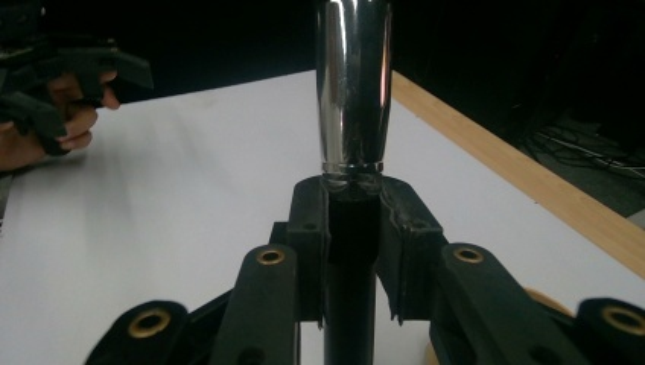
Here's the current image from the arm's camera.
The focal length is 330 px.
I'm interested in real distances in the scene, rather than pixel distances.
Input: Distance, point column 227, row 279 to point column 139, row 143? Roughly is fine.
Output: That's roughly 23 centimeters.
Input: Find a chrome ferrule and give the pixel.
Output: column 353, row 84
